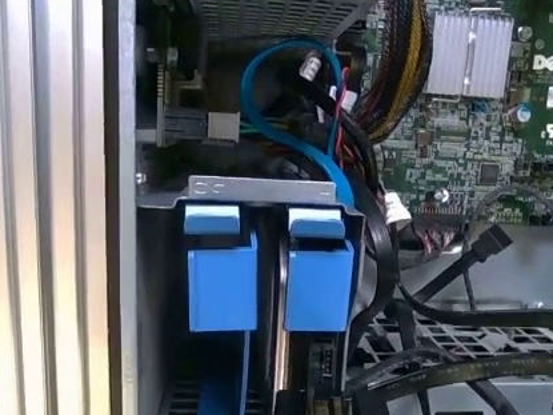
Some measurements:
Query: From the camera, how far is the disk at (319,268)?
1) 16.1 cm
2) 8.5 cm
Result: 1)
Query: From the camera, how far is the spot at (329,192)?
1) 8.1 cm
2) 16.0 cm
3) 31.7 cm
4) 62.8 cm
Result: 2)
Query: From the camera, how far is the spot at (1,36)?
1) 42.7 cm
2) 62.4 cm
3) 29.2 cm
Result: 3)
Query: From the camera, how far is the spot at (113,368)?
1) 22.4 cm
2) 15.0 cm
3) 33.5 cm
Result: 2)
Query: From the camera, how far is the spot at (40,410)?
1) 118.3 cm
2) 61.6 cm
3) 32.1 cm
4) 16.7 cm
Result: 3)
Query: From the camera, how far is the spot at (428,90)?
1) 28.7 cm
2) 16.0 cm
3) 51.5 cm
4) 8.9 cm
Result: 1)
